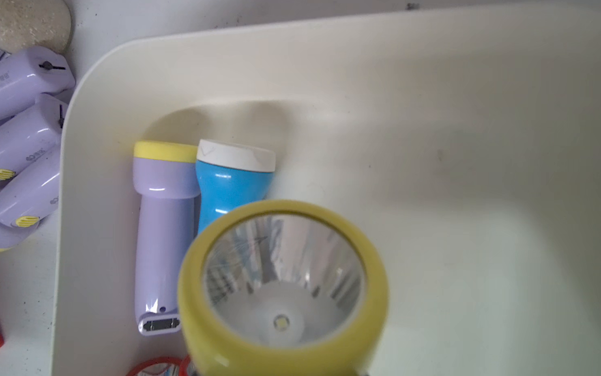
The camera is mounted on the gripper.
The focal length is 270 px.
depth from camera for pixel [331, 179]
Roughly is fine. 180 mm
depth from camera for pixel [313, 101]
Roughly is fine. 180 mm
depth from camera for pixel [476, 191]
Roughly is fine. 164 mm
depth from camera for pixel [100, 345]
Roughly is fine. 160 mm
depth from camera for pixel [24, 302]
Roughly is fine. 246 mm
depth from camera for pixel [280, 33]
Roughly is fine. 117 mm
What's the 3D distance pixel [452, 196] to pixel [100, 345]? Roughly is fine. 230 mm
